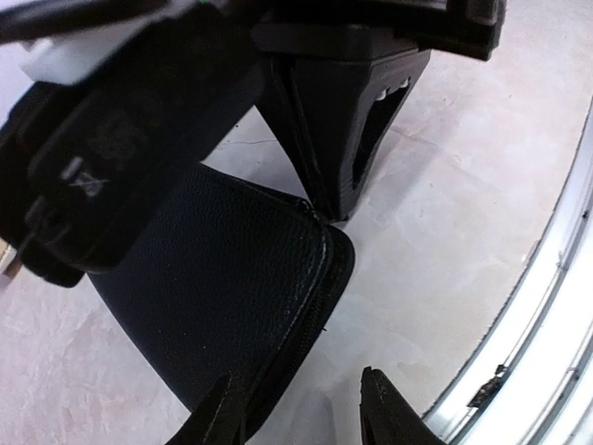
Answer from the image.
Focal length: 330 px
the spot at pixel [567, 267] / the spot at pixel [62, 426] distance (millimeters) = 320
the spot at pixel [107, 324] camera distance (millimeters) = 188
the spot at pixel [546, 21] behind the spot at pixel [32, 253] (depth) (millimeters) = 149
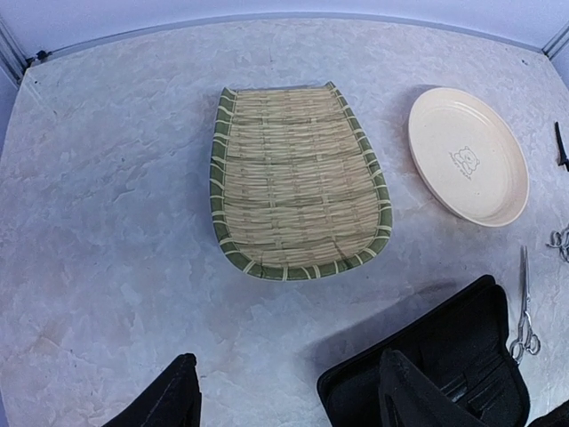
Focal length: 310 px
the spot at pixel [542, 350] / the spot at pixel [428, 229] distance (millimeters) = 251
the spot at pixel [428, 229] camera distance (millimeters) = 328
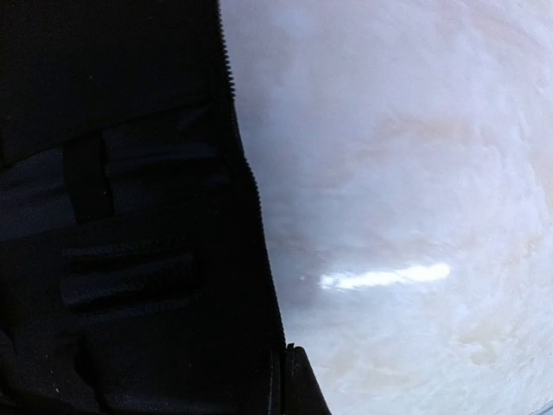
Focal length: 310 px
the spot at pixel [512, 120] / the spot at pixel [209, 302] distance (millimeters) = 164
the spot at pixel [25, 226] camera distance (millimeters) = 106
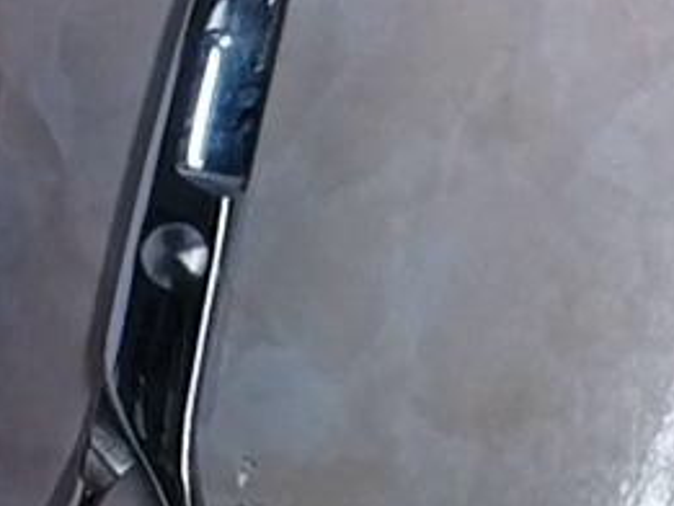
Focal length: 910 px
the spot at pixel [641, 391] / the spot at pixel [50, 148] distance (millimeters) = 73
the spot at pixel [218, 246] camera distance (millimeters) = 100
